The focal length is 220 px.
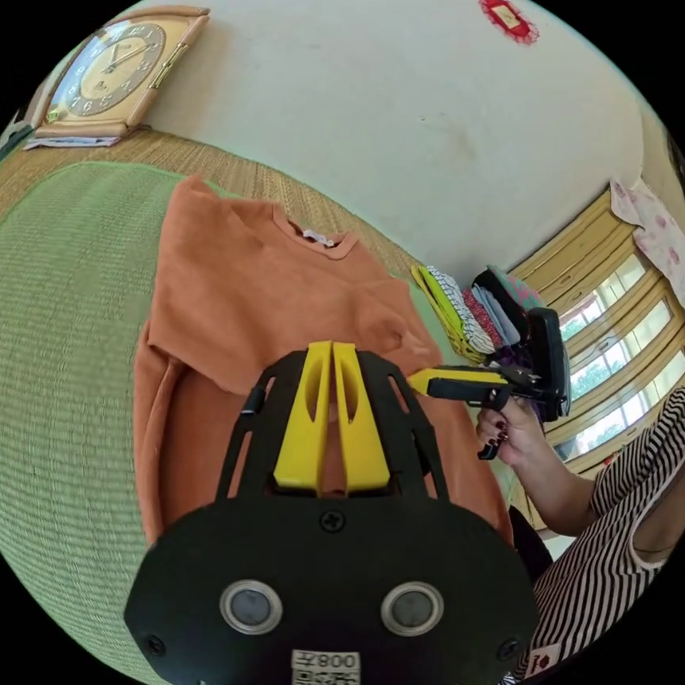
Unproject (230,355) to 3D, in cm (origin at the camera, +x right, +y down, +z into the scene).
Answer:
(-9.1, 1.0, 16.8)

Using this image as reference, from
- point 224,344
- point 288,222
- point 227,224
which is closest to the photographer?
point 224,344

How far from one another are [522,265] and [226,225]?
1.904 meters

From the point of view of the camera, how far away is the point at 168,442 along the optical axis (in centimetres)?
12.7

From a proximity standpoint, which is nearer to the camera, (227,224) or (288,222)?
(227,224)

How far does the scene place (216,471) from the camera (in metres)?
0.140

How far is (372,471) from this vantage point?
63 millimetres

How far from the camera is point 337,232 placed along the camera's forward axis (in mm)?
544

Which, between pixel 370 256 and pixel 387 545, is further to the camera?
pixel 370 256

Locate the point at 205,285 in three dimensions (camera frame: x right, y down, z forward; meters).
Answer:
(-0.125, -0.054, 0.178)

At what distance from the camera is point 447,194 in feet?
2.441

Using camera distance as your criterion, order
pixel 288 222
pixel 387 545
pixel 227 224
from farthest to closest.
pixel 288 222 → pixel 227 224 → pixel 387 545

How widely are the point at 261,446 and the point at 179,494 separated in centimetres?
12.4

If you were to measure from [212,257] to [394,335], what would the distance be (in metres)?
0.296

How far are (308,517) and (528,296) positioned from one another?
133.9cm

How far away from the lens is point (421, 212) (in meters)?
0.807

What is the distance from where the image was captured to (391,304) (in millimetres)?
461

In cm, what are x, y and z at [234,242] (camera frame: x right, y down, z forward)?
(-13.4, -12.6, 24.5)

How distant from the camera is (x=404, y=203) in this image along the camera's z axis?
0.752m

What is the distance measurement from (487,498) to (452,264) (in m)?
1.171

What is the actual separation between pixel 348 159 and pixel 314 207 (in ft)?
0.721

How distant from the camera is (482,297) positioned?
3.522 feet
